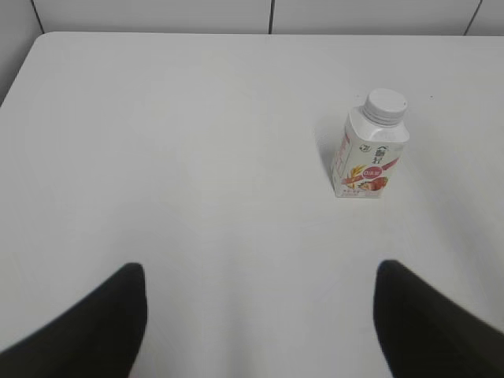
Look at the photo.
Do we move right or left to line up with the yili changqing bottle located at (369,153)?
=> right
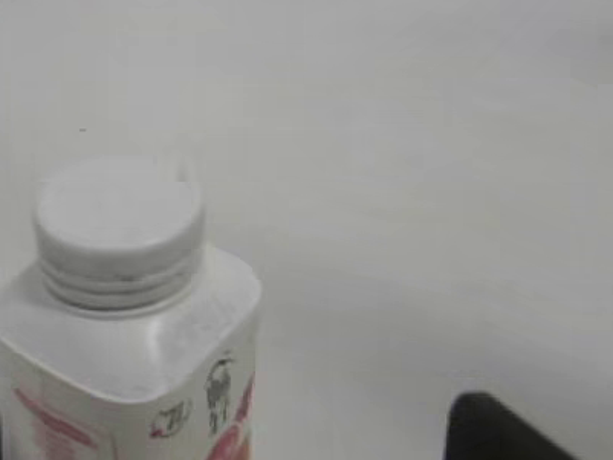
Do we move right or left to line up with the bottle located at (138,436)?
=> left
